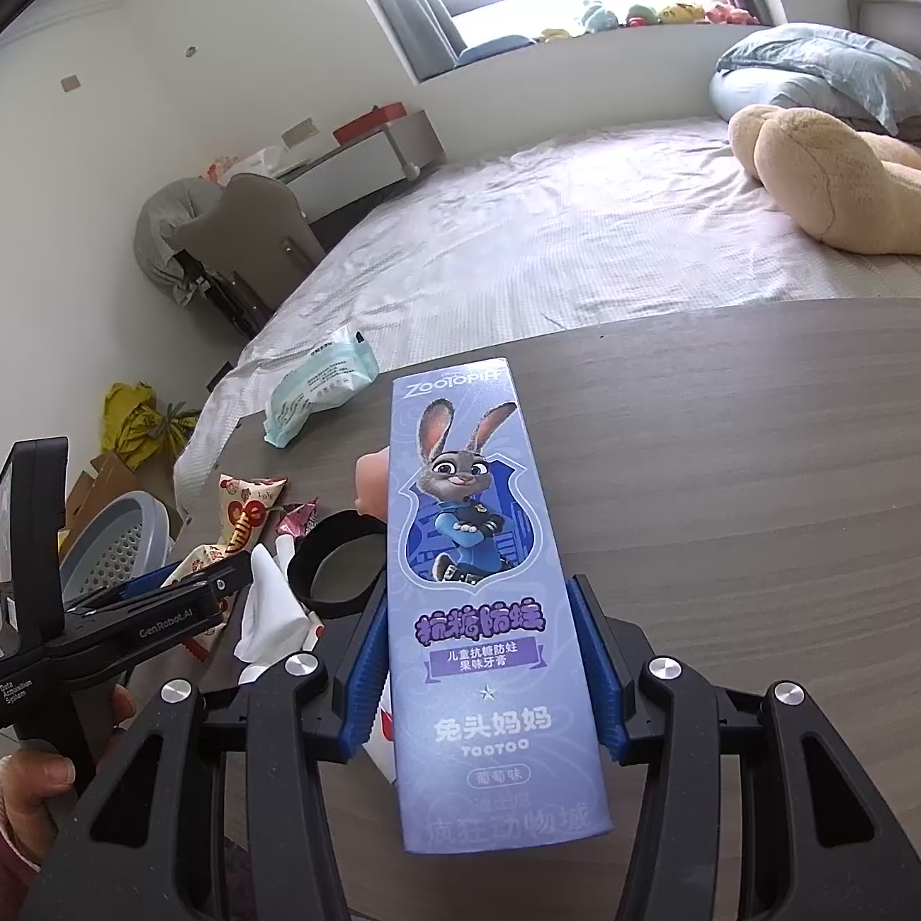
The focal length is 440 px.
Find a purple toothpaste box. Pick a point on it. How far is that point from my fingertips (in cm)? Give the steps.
Where the fingertips would meet: pixel (487, 594), depth ≈ 12.9 cm
Purple toothpaste box: pixel (492, 718), depth ≈ 8.0 cm
Ahead = object depth − fingertip depth = 8.0 − 12.9 = -4.9 cm
Right of the fingertips ≈ 0.1 cm
Down from the fingertips ≈ 1.4 cm
Total distance = √(ahead² + right² + down²) = √((-4.9)² + 0.1² + 1.4²) = 5.1 cm
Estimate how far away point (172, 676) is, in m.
0.203
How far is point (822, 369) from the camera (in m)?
0.167
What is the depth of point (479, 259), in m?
0.613
